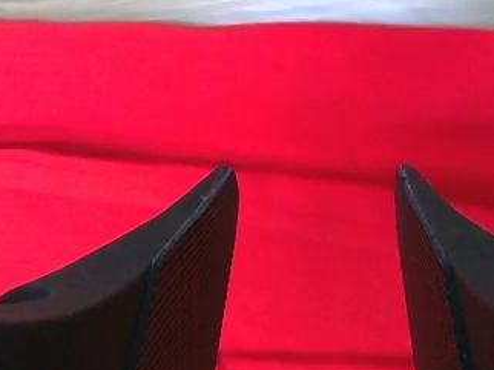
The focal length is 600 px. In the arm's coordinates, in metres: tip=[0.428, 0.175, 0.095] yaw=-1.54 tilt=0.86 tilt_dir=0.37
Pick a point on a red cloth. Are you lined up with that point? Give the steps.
Red cloth: at (6, 146)
Going straight down, the gripper lands at: (397, 138)
Gap right in the picture: about -0.184 m
Gap up in the picture: about -0.009 m
Picture right, in the arm's axes = (cos(yaw), sin(yaw)) = (cos(-1.54), sin(-1.54)) = (0.031, -1.000)
Picture up, in the arm's axes = (-sin(yaw), cos(yaw)) = (1.000, 0.031)
Move = gap right * picture right + gap up * picture up = -0.184 * (0.031, -1.000) + (-0.009) * (1.000, 0.031) = (-0.015, 0.184) m
New position = tip + move = (0.428, 0.175) + (-0.015, 0.184) = (0.413, 0.359) m
Length of the move = sqrt((-0.015)^2 + 0.184^2) = 0.185 m
Lined up (within 0.02 m)? 0.185 >= 0.02, so no
